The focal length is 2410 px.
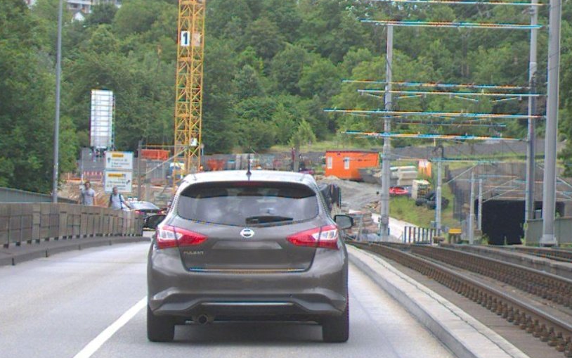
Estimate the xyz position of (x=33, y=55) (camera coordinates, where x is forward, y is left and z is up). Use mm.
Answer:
(78834, 8254, 4017)

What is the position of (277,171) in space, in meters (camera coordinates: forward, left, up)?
(21.42, 0.07, 0.07)

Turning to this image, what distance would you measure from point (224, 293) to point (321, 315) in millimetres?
825

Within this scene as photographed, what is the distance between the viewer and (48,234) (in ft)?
157

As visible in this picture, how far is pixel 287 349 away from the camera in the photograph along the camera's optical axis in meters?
20.2

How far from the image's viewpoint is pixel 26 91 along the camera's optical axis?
3142 inches

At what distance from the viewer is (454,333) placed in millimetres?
22425

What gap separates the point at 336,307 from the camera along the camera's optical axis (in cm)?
1988

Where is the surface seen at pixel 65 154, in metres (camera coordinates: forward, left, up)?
(80.00, 7.33, 0.82)

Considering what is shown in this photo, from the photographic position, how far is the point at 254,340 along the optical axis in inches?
832

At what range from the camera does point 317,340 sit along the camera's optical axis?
21.2 meters

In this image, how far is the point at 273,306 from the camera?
65.2ft

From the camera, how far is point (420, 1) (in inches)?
3119

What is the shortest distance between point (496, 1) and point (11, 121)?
648 inches

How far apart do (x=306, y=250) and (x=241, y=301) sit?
69 cm
